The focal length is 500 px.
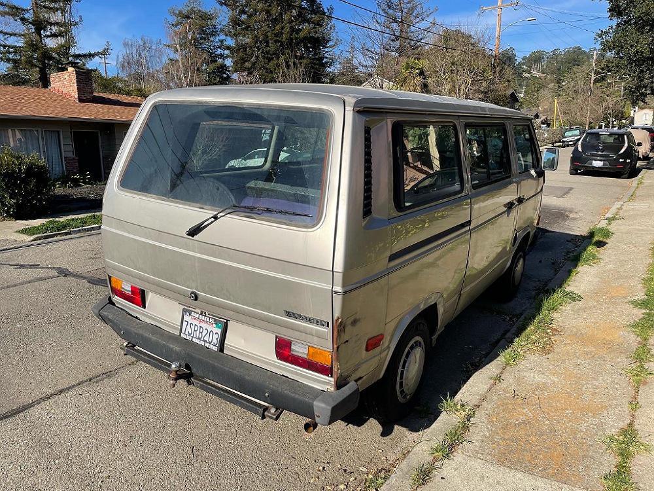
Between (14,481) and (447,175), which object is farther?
(447,175)

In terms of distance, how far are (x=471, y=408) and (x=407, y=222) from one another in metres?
1.50

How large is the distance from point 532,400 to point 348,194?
2249 mm

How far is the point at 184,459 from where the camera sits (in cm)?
303

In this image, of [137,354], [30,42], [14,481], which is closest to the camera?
[14,481]

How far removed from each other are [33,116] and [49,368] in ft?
48.7

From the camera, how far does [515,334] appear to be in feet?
15.6

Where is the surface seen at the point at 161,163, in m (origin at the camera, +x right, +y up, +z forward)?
(-1.06, 0.53, 3.20)

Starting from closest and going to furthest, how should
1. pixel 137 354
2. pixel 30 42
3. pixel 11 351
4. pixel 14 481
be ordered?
pixel 14 481 → pixel 137 354 → pixel 11 351 → pixel 30 42

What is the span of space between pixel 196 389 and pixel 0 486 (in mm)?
1307

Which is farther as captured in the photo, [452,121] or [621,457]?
[452,121]

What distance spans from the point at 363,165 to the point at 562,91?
248 ft

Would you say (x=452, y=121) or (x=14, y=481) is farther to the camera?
(x=452, y=121)

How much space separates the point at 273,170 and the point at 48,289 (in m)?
4.32

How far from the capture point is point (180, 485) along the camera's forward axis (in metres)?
2.83

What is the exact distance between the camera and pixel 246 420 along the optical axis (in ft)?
11.3

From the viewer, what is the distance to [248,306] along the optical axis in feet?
9.11

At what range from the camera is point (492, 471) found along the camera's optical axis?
2904 millimetres

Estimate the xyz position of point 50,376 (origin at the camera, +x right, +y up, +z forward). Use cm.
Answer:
(-217, -102, 393)

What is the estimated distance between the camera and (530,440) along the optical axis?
3178 mm

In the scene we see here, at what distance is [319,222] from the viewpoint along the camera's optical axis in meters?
2.51

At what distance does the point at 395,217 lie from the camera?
112 inches

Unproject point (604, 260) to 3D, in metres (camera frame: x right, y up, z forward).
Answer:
(3.99, -0.22, 7.19)
